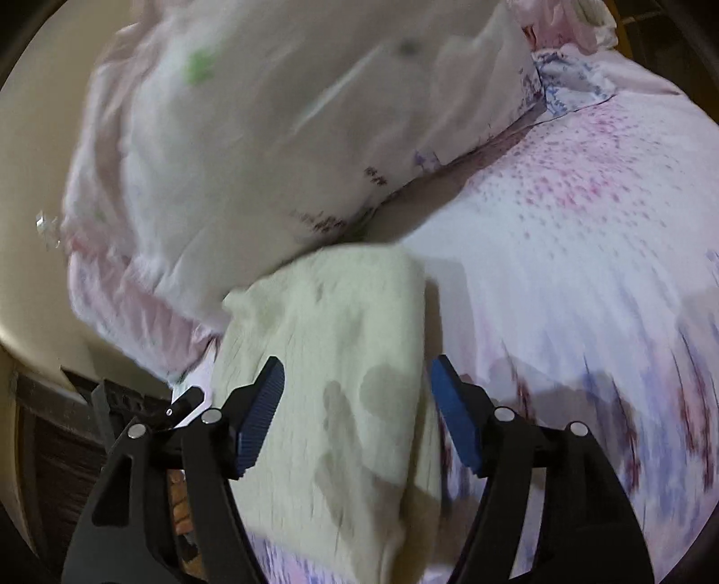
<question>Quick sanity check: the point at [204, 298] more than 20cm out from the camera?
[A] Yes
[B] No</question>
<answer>A</answer>
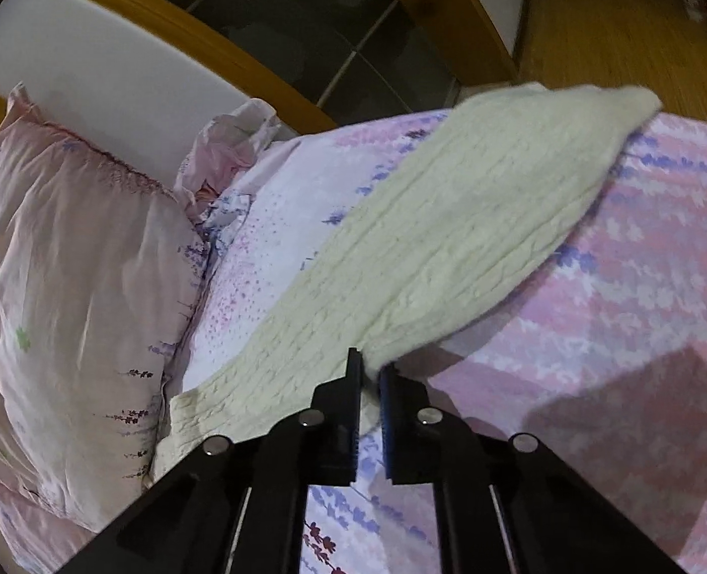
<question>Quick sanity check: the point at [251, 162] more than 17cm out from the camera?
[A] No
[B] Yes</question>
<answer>B</answer>
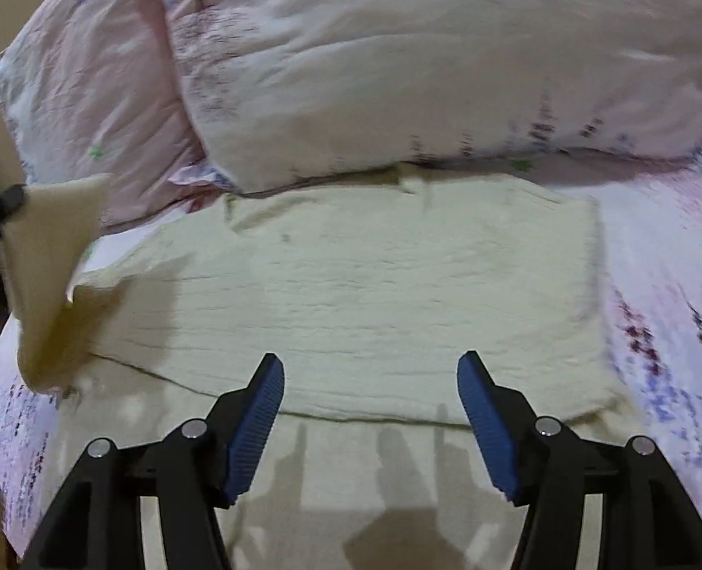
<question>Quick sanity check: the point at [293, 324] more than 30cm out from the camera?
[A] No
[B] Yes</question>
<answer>A</answer>
